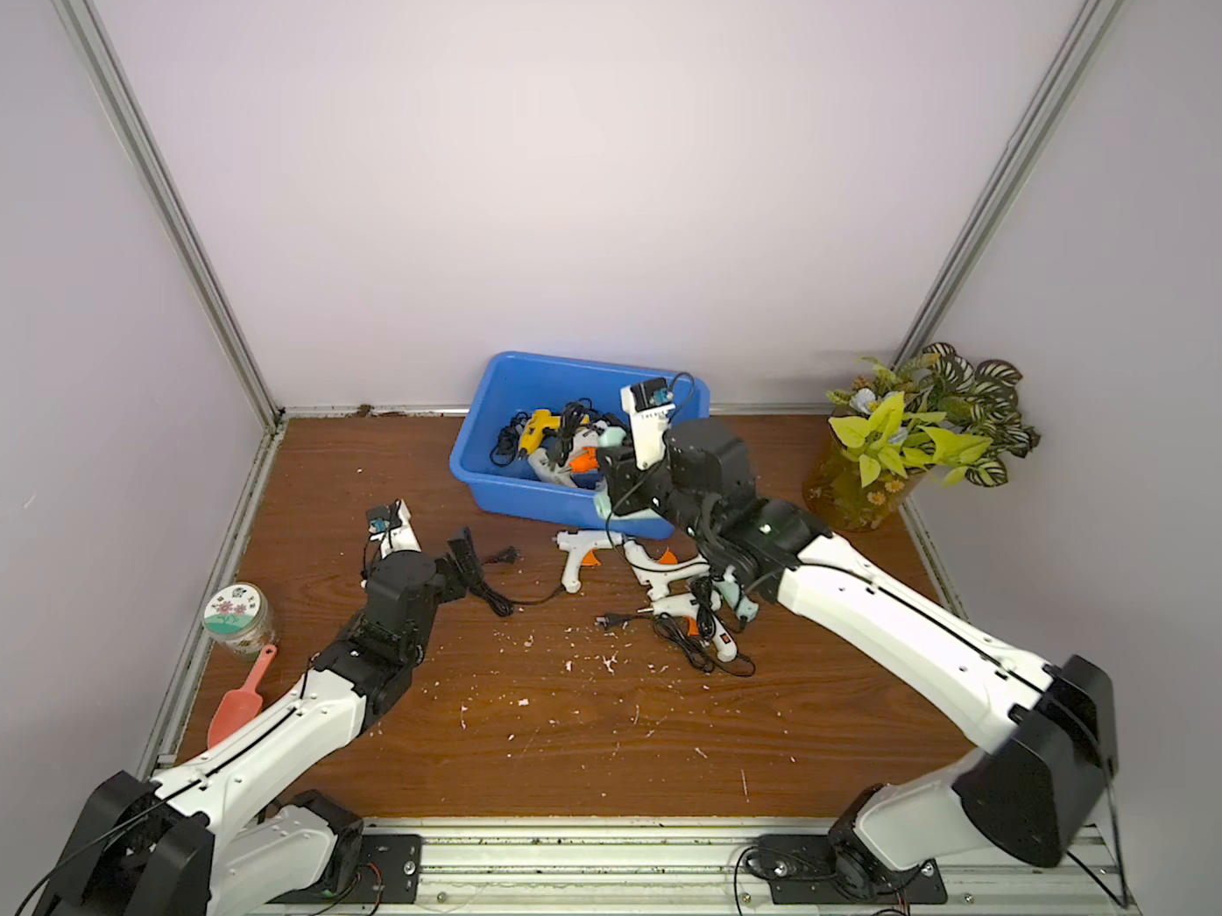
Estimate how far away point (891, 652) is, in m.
0.485
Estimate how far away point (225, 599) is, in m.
0.898
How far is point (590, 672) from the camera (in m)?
0.911
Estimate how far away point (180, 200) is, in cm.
94.4
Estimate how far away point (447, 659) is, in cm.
93.1
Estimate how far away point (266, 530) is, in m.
1.110
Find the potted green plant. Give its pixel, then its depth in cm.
(893, 428), 88.4 cm
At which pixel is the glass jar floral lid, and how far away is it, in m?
(239, 616), 0.881 m
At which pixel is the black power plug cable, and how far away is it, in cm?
(463, 560), 77.0 cm
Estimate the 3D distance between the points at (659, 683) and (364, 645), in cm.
44.1
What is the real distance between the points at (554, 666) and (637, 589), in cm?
18.1
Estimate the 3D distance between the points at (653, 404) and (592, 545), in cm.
41.3
